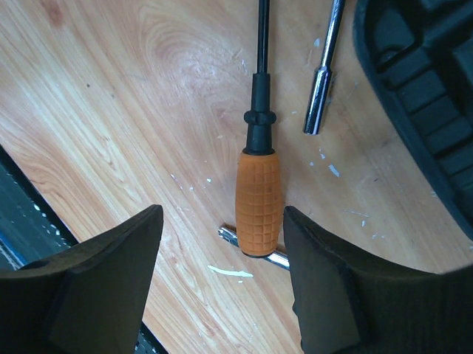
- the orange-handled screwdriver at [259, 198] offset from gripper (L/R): Right 2 centimetres
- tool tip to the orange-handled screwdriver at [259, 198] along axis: 1 centimetre
